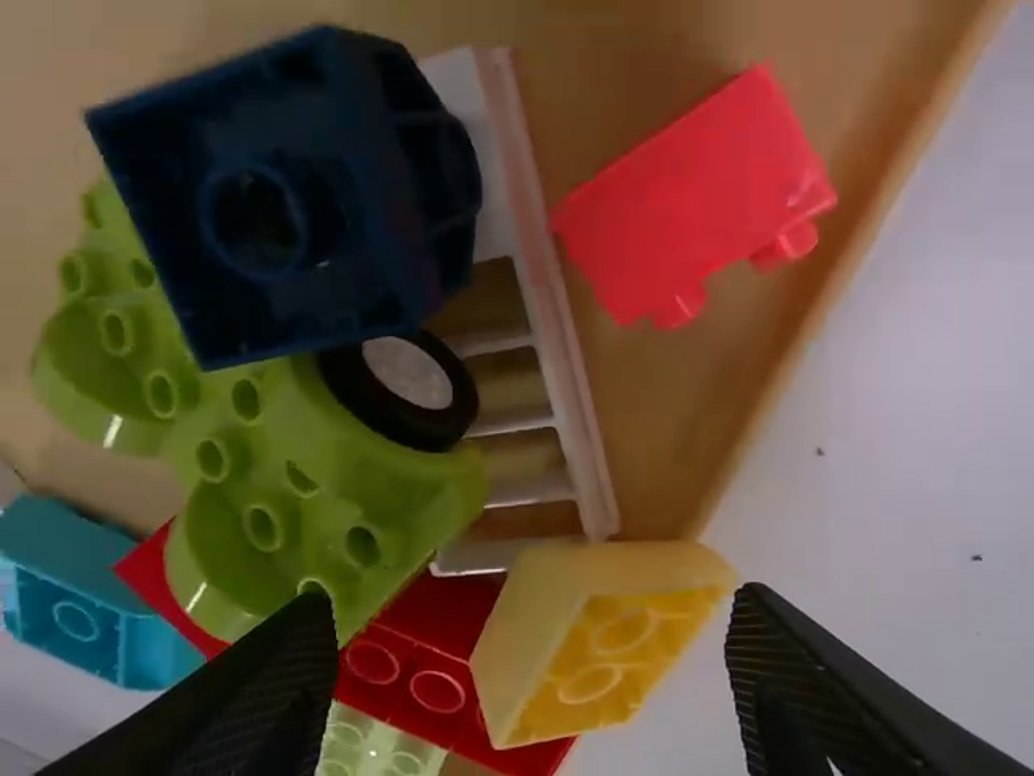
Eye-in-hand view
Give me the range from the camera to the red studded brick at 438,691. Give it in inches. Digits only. 6
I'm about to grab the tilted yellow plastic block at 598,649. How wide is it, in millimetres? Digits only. 50
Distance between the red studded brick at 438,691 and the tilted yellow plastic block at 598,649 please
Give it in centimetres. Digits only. 5
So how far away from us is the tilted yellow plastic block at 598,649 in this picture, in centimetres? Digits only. 11
